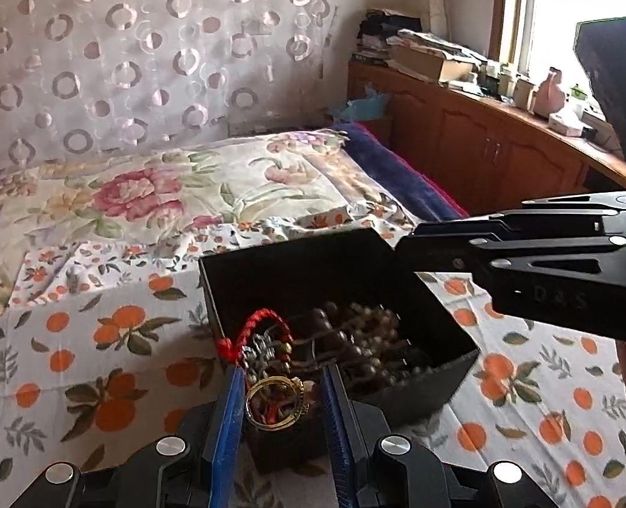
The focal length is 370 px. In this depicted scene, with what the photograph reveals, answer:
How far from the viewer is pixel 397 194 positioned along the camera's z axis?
1.07 m

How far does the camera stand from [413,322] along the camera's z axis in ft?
0.77

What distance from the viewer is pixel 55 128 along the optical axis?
4.975ft

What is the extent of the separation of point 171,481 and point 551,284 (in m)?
0.12

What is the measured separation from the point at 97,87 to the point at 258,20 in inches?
35.69

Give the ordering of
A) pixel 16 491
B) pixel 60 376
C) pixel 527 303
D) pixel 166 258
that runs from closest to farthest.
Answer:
pixel 527 303, pixel 16 491, pixel 60 376, pixel 166 258

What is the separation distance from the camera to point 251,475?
0.562 feet

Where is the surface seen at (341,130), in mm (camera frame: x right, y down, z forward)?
(117, -490, 1423)

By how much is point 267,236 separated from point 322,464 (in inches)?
26.29

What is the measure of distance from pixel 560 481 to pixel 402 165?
44.44 inches

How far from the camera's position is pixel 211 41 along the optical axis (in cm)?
167.2

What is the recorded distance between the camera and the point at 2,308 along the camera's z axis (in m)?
0.54

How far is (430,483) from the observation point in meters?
0.06

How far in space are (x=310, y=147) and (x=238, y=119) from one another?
895 mm

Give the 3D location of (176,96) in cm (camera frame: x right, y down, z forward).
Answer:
(-70.7, -85.5, 176.2)

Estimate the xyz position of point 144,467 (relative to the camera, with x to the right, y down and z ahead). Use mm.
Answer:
(-35, 45, 64)

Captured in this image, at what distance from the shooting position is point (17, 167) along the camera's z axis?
149.2 centimetres

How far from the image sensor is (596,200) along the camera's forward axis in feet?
0.53

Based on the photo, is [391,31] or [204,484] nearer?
[204,484]

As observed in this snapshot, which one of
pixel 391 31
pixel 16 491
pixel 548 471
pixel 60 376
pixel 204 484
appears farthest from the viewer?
pixel 391 31

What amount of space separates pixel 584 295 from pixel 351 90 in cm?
226.6

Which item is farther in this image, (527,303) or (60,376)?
(60,376)
